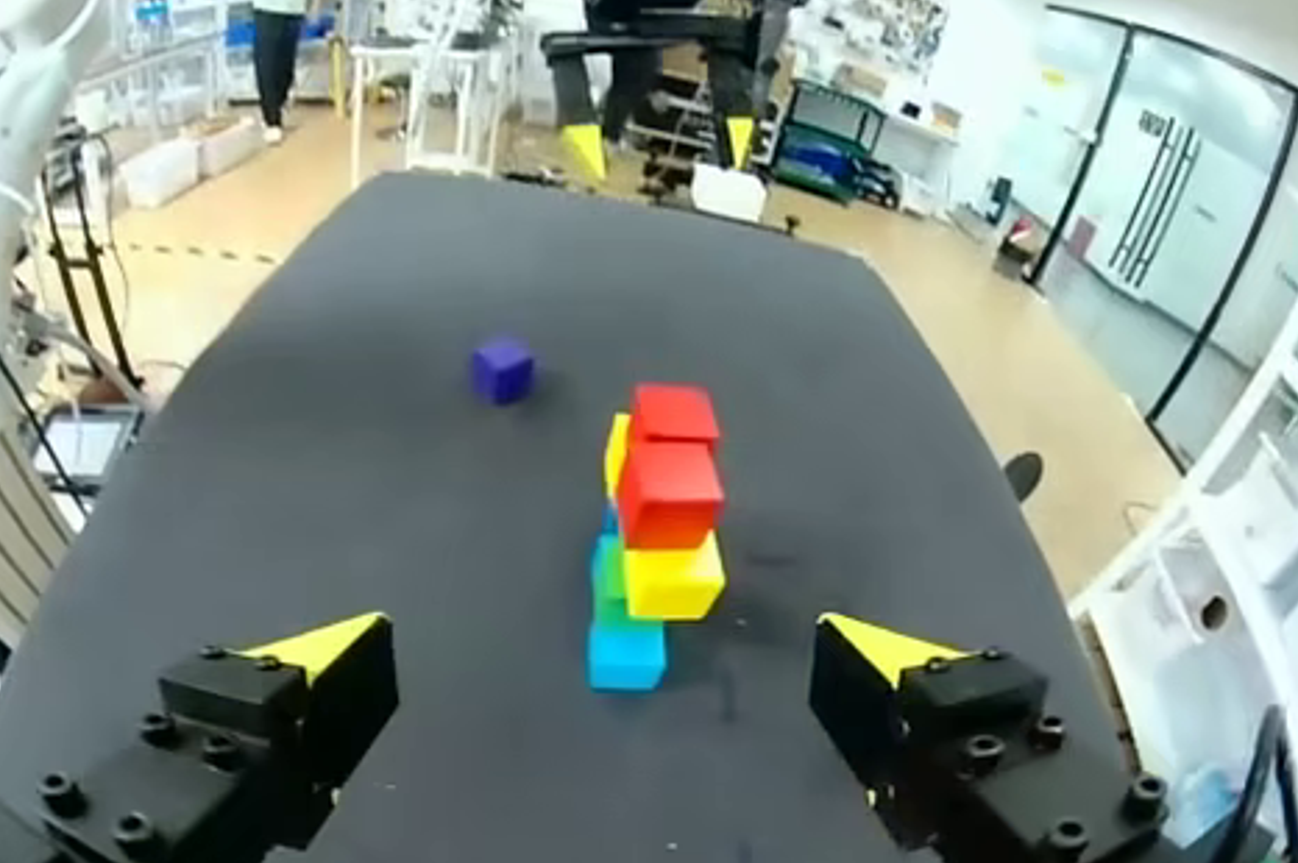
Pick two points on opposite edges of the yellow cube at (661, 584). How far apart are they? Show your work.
True size ≈ 3.6 cm
Endpoints: (627, 590), (724, 574)
Apparent size = √((724 − 627)² + (590 − 574)²) = 98 px
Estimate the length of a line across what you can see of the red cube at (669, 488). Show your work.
True size ≈ 3.9 cm
Endpoints: (669, 444), (669, 549)
Apparent size = 549 − 444 = 105 px
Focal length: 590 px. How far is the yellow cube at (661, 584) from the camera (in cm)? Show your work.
Depth = focal length × true size / apparent size = 590 × 3.6 / 98 = 21.7 cm
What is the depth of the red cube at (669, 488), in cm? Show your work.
Depth = focal length × true size / apparent size = 590 × 3.9 / 105 = 21.9 cm
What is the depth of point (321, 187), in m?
2.38
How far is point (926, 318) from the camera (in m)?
2.53
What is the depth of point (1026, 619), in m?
0.33
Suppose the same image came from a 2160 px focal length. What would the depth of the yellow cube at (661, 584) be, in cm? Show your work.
Depth = focal length × true size / apparent size = 2160 × 3.6 / 98 = 79.3 cm
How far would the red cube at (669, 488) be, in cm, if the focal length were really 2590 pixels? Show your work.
Depth = focal length × true size / apparent size = 2590 × 3.9 / 105 = 96.2 cm
